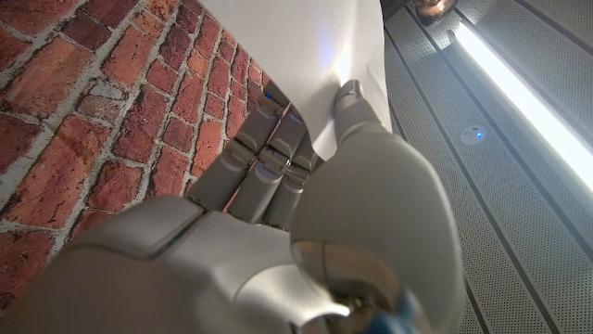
The range from the camera to point x=517, y=66 is 1.072 m.
Comparing point x=530, y=104 and point x=173, y=58, the smaller distance from the camera belongs to point x=173, y=58.
Taking depth into account, point x=546, y=46 and point x=453, y=199 are 0.822 m apart.
Point x=492, y=287 appears at a camera distance of 0.871 m.
The actual distance between point x=173, y=58 and point x=530, y=104 is close to 1.400 m.
Point x=546, y=46 lies at roughly 1.025 m from the camera.
